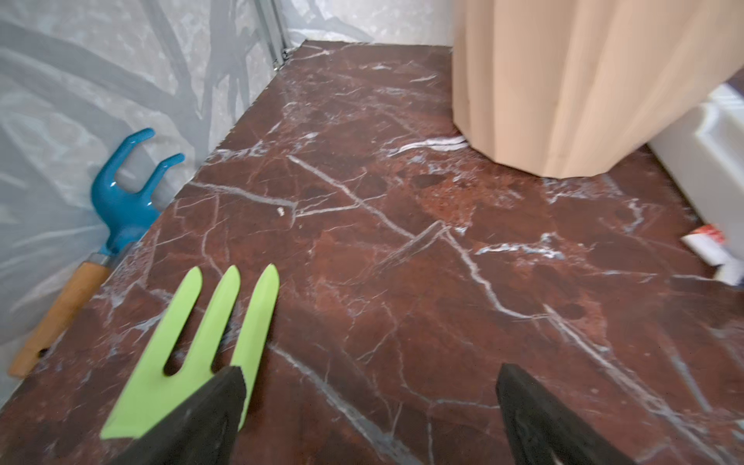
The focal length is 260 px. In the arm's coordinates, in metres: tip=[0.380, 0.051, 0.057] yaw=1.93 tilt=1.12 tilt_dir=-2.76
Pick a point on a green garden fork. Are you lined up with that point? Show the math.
Green garden fork: pixel (153, 393)
Where the gripper would land if lowered vertically: (376, 397)
Gap right in the picture ≈ -0.113 m
Gap up in the picture ≈ 0.002 m
Picture right, in the arm's axes = (cos(yaw), sin(yaw)) = (cos(1.93), sin(1.93)) = (-0.352, 0.936)
Picture up, in the arm's axes = (-sin(yaw), cos(yaw)) = (-0.936, -0.352)
Move = gap right · picture right + gap up · picture up = -0.113 · (-0.352, 0.936) + 0.002 · (-0.936, -0.352) = (0.038, -0.106) m
Target = tip + move = (0.380, 0.051) + (0.038, -0.106) = (0.418, -0.055) m
Distance to move = √(0.038² + (-0.106)²) = 0.113 m
Lined up (within 0.02 m)? 0.113 ≥ 0.02, so no
